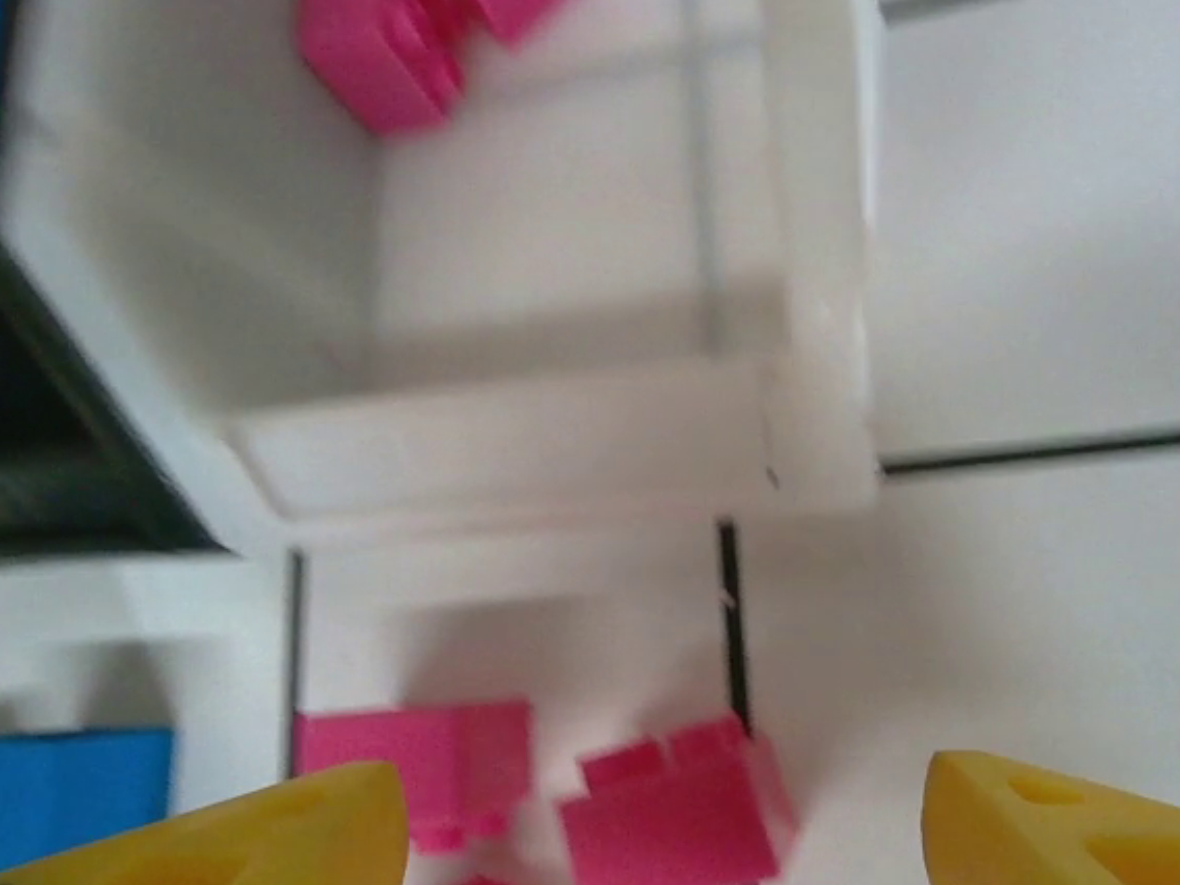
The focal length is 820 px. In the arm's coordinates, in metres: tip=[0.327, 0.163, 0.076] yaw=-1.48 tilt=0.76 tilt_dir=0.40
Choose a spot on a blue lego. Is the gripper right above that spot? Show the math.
Blue lego: pixel (57, 792)
Going straight down, the gripper lands at: (719, 779)
Error right in the picture ~ -0.131 m
Error up in the picture ~ -0.004 m
Picture right, in the arm's axes = (cos(yaw), sin(yaw)) = (cos(-1.48), sin(-1.48)) = (0.091, -0.996)
Picture up, in the arm's axes = (-sin(yaw), cos(yaw)) = (0.996, 0.091)
Move = error right * picture right + error up * picture up = -0.131 * (0.091, -0.996) + (-0.004) * (0.996, 0.091) = (-0.016, 0.130) m
Goal = tip + move = (0.327, 0.163) + (-0.016, 0.130) = (0.311, 0.293) m
Distance to move = sqrt((-0.016)**2 + 0.130**2) = 0.131 m
Lined up (within 0.02 m)? 0.131 >= 0.02, so no
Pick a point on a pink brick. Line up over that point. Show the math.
Pink brick: pixel (460, 755)
Going straight down, the gripper lands at: (719, 779)
Error right in the picture ~ -0.044 m
Error up in the picture ~ 0.003 m
Picture right, in the arm's axes = (cos(yaw), sin(yaw)) = (cos(-1.48), sin(-1.48)) = (0.091, -0.996)
Picture up, in the arm's axes = (-sin(yaw), cos(yaw)) = (0.996, 0.091)
Move = error right * picture right + error up * picture up = -0.044 * (0.091, -0.996) + 0.003 * (0.996, 0.091) = (-0.001, 0.044) m
Goal = tip + move = (0.327, 0.163) + (-0.001, 0.044) = (0.326, 0.207) m
Distance to move = sqrt((-0.001)**2 + 0.044**2) = 0.044 m
Already lined up (within 0.02 m)? 0.044 >= 0.02, so no
